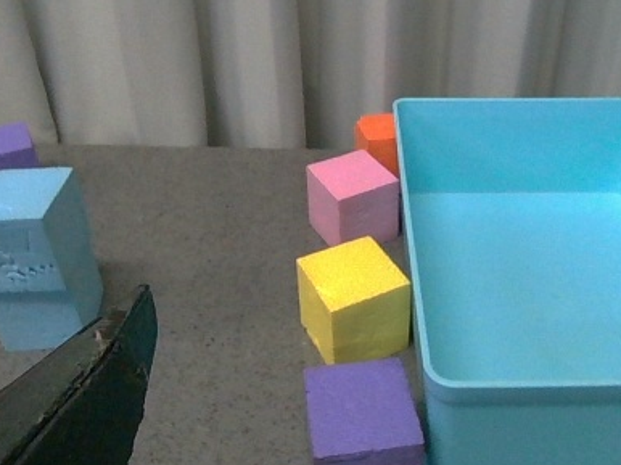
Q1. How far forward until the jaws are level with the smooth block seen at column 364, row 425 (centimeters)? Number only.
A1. 15

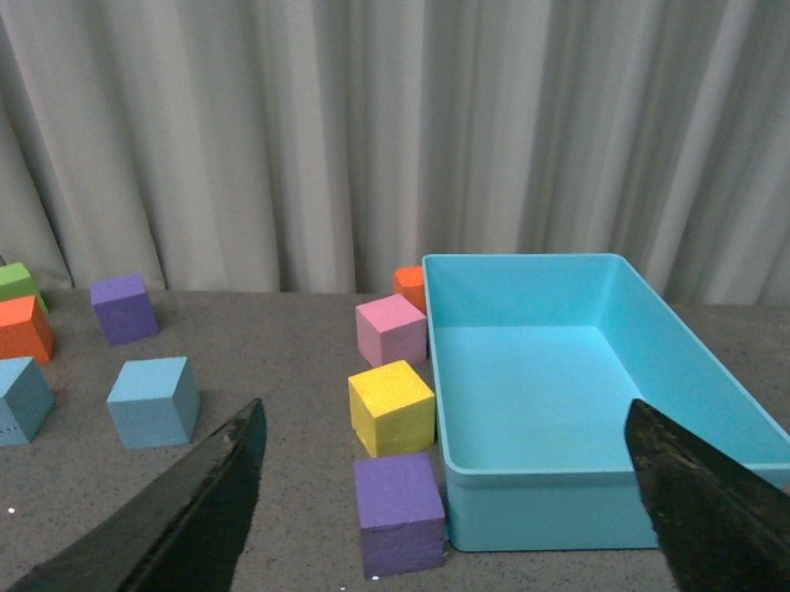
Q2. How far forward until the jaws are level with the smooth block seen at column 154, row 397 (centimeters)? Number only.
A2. 25

